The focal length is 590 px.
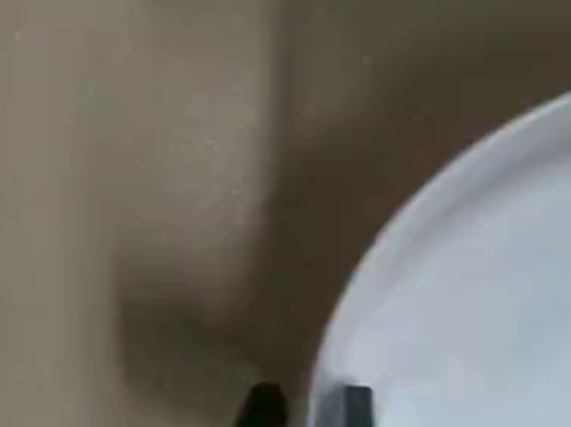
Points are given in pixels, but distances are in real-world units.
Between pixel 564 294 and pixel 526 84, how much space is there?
5.1 centimetres

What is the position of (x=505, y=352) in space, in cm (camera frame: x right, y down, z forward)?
(5.3, 3.3, 13.5)

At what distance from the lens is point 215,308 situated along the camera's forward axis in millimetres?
155

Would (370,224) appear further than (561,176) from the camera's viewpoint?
Yes

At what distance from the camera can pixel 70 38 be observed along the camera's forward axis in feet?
0.48

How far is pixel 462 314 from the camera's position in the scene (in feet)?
0.44

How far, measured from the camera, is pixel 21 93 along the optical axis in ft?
0.49

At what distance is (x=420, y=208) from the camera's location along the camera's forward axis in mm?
123

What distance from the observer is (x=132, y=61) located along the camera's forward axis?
0.14 metres

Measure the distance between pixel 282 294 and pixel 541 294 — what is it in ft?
0.21

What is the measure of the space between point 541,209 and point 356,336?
2.01 inches

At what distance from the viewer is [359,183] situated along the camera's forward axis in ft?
0.47

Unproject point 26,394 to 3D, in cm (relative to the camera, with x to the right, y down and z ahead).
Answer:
(-7.1, 5.0, 16.7)

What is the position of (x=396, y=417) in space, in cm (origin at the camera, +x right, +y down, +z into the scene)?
(2.7, 4.9, 13.8)

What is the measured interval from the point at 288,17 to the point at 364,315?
72mm

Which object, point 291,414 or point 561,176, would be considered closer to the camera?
point 561,176

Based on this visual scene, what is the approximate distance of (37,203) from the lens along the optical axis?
0.16m

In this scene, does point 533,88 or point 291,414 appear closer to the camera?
point 533,88

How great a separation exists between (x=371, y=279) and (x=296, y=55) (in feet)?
0.18

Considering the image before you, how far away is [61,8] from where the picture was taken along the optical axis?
0.476 feet

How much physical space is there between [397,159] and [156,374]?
0.09 meters
